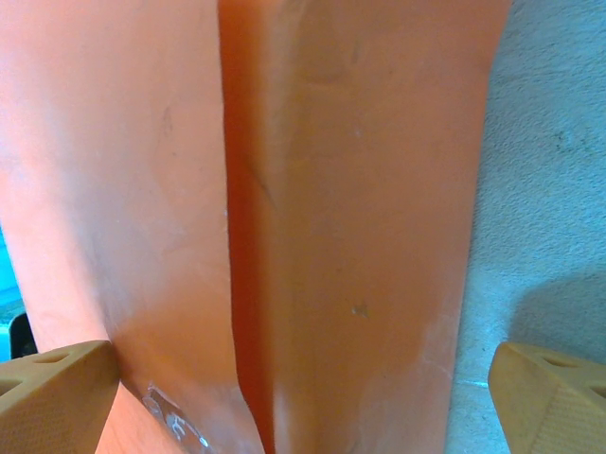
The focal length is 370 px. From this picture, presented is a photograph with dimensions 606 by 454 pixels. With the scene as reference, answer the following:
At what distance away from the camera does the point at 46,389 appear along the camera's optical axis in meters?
0.071

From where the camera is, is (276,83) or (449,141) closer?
(276,83)

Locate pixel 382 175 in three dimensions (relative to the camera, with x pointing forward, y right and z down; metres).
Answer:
(0.074, 0.016, -0.010)

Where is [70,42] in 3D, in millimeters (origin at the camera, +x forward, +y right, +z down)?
(77, -48, -38)

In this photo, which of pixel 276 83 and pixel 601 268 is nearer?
pixel 276 83

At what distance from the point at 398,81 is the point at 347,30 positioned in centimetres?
1.5

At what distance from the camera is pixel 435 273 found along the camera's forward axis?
9.3 centimetres

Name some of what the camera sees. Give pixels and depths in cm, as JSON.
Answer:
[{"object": "overlapping paper", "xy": [370, 218], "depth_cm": 7.4}]

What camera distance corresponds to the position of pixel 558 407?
7.0 cm

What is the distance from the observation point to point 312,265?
2.71 inches

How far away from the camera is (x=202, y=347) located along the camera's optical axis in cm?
7.9

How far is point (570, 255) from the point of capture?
3.30 inches

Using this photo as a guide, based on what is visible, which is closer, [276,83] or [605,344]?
[276,83]

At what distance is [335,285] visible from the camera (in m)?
0.072

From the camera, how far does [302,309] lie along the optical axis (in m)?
0.070

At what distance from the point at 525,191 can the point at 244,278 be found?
0.067 m

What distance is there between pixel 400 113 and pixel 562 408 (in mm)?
64
